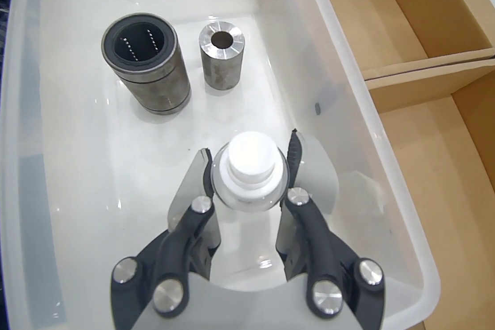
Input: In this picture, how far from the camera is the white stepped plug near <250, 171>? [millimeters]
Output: Roughly 90 mm
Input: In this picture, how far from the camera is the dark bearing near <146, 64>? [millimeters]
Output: Roughly 143 mm
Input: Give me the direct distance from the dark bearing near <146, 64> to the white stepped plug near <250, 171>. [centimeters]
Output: Roughly 11.1 cm
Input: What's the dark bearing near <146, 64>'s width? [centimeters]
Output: Roughly 4.9 cm
